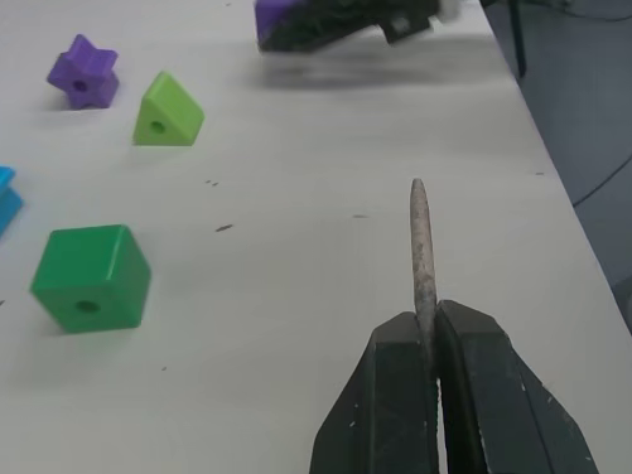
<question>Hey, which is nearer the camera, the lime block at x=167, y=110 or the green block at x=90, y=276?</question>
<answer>the green block</answer>
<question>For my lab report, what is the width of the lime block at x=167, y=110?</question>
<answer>3.5 cm</answer>
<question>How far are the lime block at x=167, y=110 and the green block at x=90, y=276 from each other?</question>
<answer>12.2 cm</answer>
